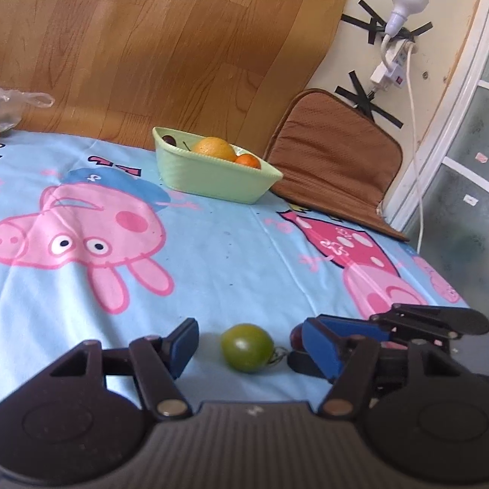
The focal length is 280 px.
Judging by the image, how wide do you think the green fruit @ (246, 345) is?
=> 29 mm
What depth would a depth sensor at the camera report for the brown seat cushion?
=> 613 mm
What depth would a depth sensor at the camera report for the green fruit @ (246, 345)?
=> 146 mm
